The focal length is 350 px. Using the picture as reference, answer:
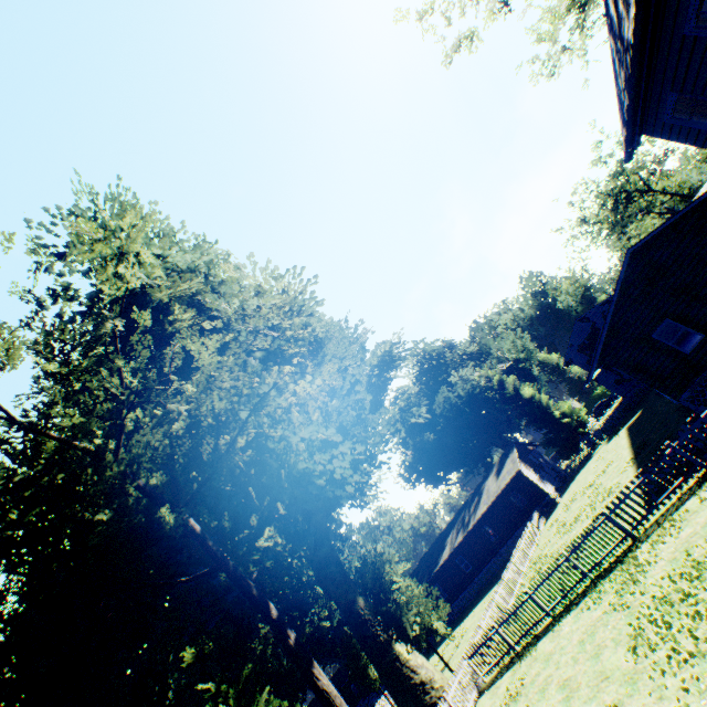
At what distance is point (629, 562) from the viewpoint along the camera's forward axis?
12172 mm

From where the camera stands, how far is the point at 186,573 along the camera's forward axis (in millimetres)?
20359

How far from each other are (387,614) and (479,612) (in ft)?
48.8

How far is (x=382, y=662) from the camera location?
21938 mm

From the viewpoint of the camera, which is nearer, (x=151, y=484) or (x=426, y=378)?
(x=151, y=484)

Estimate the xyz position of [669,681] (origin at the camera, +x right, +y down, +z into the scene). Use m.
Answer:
(6.35, 6.57, 7.09)

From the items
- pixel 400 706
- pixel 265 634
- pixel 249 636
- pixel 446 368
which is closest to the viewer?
pixel 400 706

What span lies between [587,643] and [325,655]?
55.6 meters

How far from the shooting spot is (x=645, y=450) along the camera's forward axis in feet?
67.7

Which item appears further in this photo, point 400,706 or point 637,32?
point 400,706

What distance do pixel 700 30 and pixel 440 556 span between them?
4558 centimetres

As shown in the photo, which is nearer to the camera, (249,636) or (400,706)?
(400,706)

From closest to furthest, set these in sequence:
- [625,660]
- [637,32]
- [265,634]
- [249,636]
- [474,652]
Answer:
1. [637,32]
2. [625,660]
3. [474,652]
4. [249,636]
5. [265,634]

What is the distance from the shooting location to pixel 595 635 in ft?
35.4

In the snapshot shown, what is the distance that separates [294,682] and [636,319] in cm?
5799

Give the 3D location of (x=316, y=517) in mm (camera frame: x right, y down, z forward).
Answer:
(-2957, 13110, 28250)

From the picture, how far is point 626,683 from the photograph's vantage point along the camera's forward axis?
8.12 meters

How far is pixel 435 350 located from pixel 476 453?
20.2 meters

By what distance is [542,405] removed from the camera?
141ft

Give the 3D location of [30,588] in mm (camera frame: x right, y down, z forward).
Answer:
(-10262, 7455, 11227)

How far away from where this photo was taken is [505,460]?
129 ft

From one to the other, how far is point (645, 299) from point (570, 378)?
215 ft

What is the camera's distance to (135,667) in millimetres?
18922
